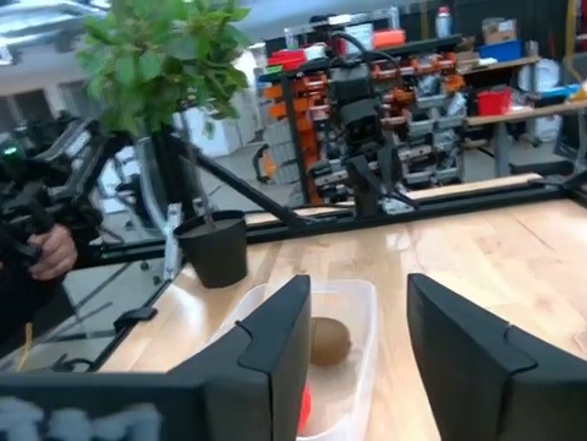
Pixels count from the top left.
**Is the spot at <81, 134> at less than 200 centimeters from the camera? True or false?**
True

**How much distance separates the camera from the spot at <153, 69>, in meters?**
0.45 meters

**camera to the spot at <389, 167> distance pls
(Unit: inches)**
21 inches

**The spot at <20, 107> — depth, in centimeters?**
415 centimeters

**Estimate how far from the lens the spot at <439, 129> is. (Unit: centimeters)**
205 centimeters

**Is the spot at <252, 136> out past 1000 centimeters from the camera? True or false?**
False

